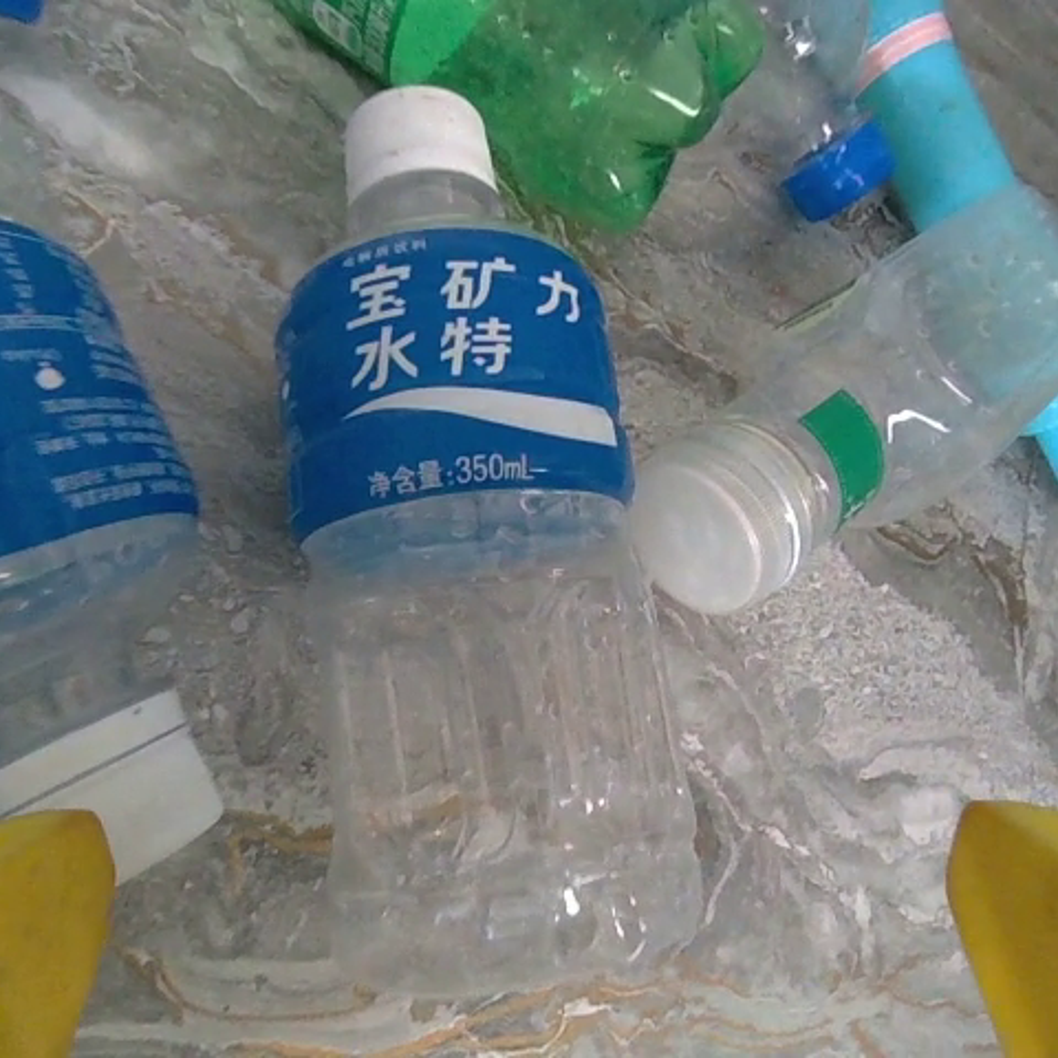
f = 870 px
**With focus locked on the white cap at (133, 765), does the green bottle at (594, 89) sit in front of the focus or behind the focus?**
behind the focus

**Suppose the planner mirrors the frame horizontally. Which side, right or left, holds the white cap at (133, 765)?**
right

**In the camera image, which one lacks the other on its left side: the small bottle at (514, 847) or the white cap at (133, 765)?**
the white cap

